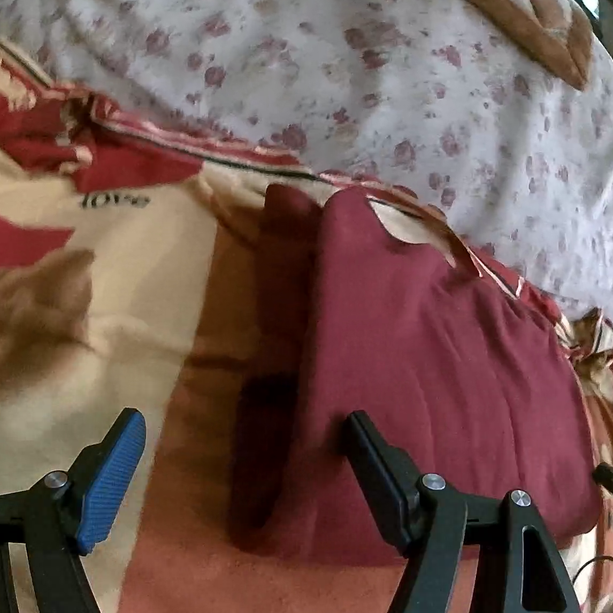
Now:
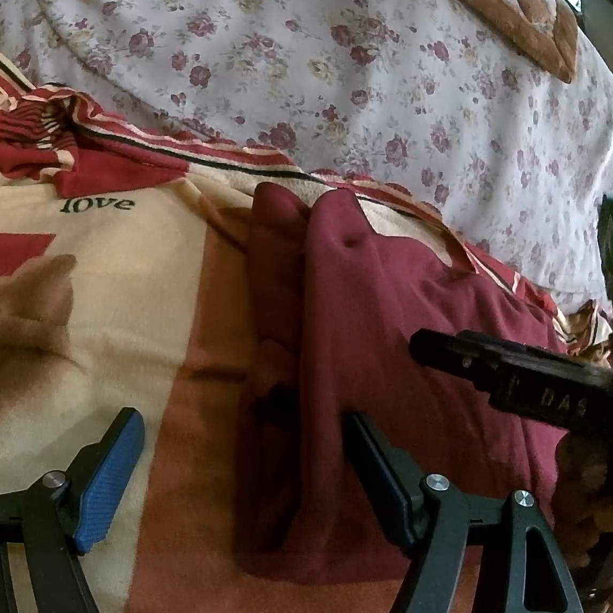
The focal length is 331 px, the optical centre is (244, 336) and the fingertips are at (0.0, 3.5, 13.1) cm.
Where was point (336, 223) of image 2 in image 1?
[346, 223]
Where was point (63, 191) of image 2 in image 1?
[82, 187]
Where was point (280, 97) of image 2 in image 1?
[293, 98]
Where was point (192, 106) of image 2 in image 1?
[207, 105]
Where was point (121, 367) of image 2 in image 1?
[134, 355]
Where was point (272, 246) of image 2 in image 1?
[281, 244]
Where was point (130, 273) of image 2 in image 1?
[144, 267]
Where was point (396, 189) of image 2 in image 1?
[403, 191]
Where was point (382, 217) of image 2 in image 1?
[388, 218]
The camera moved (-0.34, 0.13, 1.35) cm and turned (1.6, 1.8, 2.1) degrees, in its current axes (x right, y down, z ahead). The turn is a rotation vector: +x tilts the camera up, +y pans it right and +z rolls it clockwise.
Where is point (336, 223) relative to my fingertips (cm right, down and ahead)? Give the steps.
Same point in image 1: (346, 223)
Lens distortion: small
Without the rotation = (346, 223) rotated by (-1.6, -1.8, -2.1) degrees = (330, 231)
Shift in y = 231 - 223 = 8 px, too small to triangulate
Depth ≈ 19.1 cm
Right of the camera ≈ 5.7 cm
Down from the camera ≈ -7.0 cm
Offset = (right, down, depth) - fingertips = (5.7, -7.0, 19.1) - (0.0, 3.5, 13.1) = (5.7, -10.5, 6.0) cm
Would the fingertips close on that exact spot? no
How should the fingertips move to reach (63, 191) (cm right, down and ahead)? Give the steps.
Same point in image 1: (82, 187)
Lens distortion: too large to triangulate
Depth ≈ 19.3 cm
Right of the camera ≈ -12.8 cm
Down from the camera ≈ -10.2 cm
Offset = (right, down, depth) - fingertips = (-12.8, -10.2, 19.3) - (0.0, 3.5, 13.1) = (-12.8, -13.7, 6.2) cm
Would the fingertips close on that exact spot? no
